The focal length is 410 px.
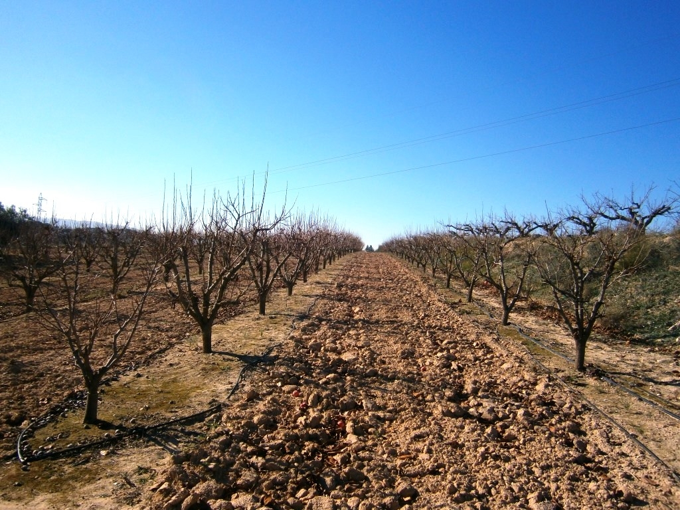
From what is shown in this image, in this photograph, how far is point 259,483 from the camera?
3.58 metres

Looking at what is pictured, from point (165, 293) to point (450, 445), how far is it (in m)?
11.9

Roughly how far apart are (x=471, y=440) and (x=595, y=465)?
1.16 meters

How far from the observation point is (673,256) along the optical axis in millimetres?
14781

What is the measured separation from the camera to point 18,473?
11.7ft

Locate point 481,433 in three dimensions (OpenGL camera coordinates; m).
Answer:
(1.59, -2.00, -4.57)

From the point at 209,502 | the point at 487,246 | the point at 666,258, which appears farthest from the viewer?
the point at 487,246

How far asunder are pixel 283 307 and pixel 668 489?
1018cm

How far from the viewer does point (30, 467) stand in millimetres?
3648

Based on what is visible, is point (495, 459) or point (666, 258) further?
point (666, 258)

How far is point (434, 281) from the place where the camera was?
69.1 ft

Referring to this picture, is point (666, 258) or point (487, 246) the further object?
point (487, 246)

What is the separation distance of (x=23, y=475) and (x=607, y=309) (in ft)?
41.5

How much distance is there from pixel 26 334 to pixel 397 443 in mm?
8394

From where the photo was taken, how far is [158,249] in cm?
1048

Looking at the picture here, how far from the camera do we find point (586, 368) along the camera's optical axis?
7.08 metres

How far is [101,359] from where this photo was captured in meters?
6.80

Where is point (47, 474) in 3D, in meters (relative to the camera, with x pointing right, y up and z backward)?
(-2.56, -1.92, -3.57)

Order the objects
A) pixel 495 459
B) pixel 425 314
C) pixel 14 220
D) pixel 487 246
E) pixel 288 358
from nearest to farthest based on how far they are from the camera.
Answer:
1. pixel 495 459
2. pixel 288 358
3. pixel 425 314
4. pixel 487 246
5. pixel 14 220

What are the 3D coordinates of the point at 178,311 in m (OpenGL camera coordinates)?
(-4.67, -1.63, -11.83)

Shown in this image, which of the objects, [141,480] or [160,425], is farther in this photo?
[160,425]

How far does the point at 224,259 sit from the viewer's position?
26.1ft

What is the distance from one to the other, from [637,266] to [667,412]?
280 cm
